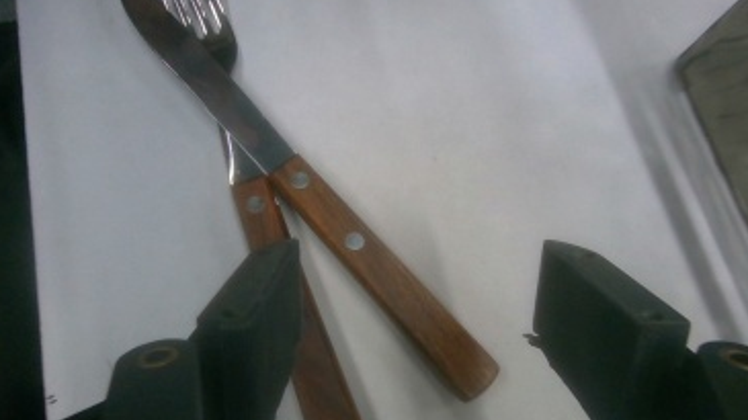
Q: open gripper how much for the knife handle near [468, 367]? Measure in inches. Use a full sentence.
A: The real width of the knife handle near [468, 367] is roughly 0.6 in.
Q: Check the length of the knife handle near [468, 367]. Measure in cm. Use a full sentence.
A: End to end, the knife handle near [468, 367] spans about 9.7 cm.
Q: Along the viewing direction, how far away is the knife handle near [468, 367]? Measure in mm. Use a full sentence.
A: The distance between the lens and the knife handle near [468, 367] is 137 mm.
